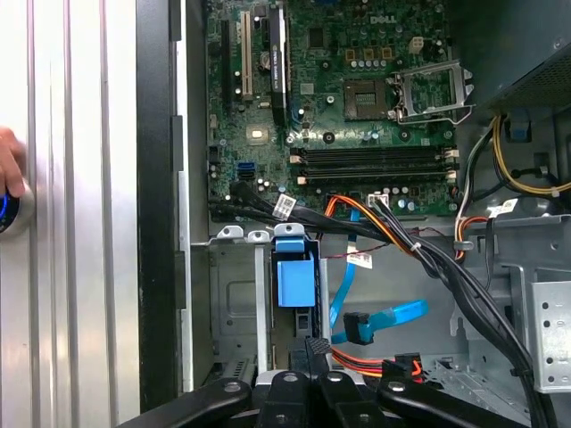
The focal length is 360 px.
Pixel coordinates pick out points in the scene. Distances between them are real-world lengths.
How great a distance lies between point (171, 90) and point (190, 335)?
136 mm

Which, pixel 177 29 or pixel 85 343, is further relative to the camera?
pixel 85 343

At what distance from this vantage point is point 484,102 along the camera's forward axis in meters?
0.307

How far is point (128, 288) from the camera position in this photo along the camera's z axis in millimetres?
364

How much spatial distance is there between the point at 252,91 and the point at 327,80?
0.256 feet

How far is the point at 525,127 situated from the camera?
356 millimetres

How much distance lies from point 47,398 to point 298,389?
0.375 m

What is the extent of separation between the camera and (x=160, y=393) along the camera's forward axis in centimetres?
18.4

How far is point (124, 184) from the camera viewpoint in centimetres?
37.1

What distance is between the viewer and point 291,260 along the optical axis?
204 millimetres

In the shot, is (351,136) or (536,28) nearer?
(536,28)

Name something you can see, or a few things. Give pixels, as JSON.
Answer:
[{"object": "light blue data cable", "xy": [379, 319]}]

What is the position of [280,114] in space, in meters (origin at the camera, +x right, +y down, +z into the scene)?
(-0.002, -0.088, 0.300)

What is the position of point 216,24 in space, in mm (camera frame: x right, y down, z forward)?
(-69, -198, 360)

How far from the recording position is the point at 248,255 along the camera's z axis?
35.9 cm

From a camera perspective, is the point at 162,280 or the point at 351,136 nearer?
the point at 162,280

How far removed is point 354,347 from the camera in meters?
0.354

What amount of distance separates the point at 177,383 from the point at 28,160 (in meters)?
0.322
